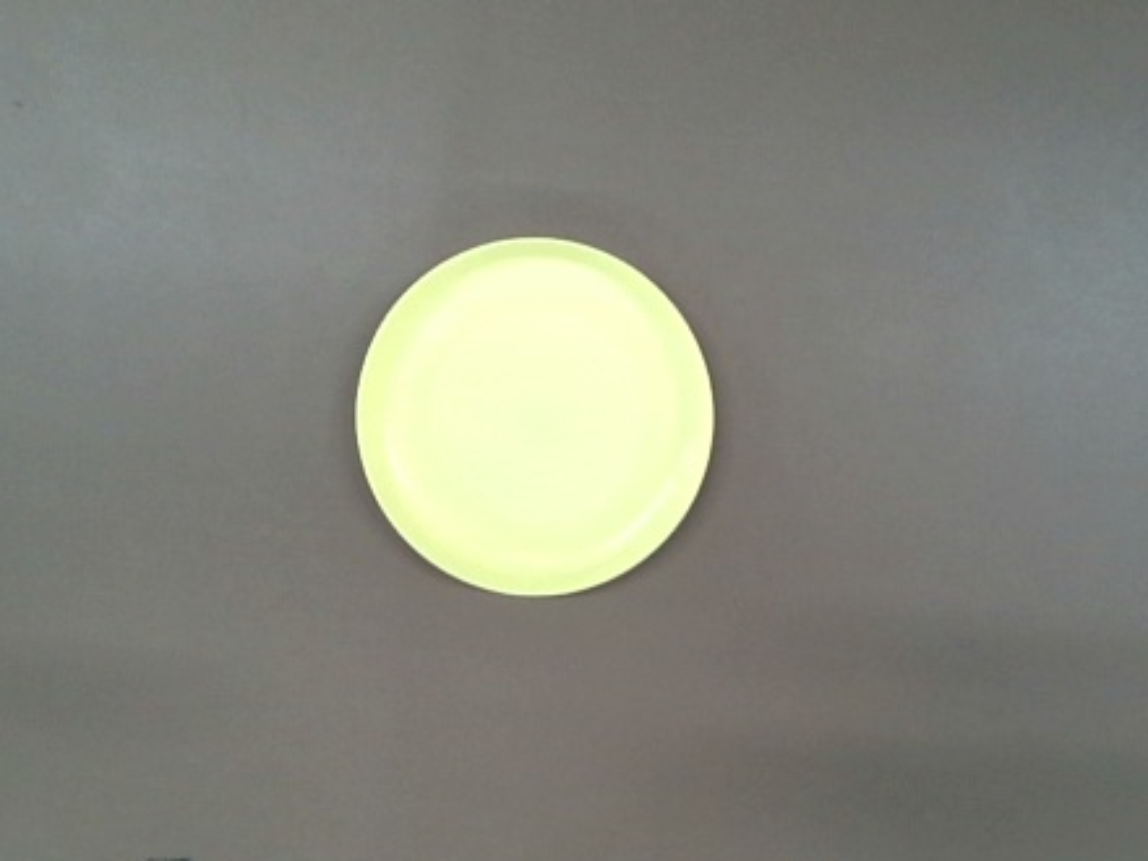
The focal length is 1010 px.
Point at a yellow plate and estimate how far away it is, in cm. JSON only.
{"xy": [530, 403], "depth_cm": 53.4}
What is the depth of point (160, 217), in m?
0.527
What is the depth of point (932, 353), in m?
0.535
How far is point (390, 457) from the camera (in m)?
0.534
